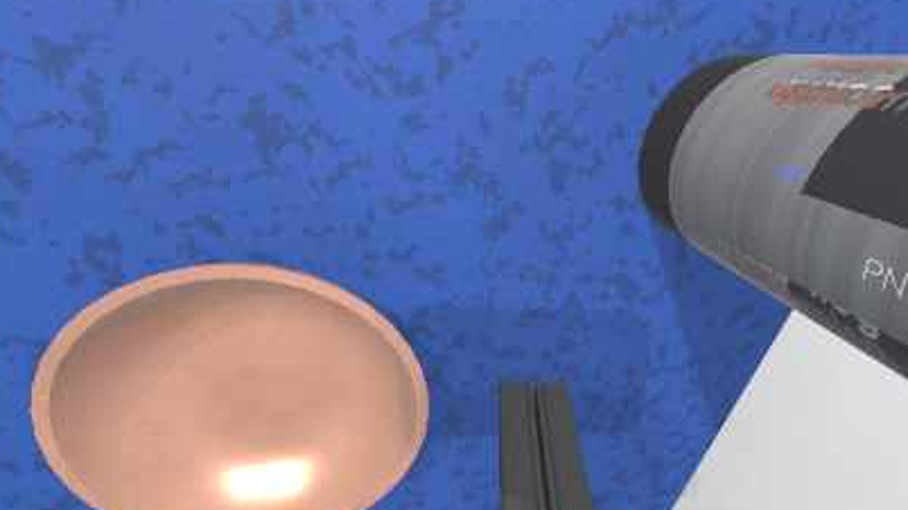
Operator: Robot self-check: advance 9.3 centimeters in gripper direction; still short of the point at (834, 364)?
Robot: yes
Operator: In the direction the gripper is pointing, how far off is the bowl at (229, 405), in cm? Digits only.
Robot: 0.8
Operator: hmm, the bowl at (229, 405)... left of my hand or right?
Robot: left
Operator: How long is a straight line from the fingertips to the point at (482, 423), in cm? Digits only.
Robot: 4.5
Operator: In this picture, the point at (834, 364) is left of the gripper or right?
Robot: right
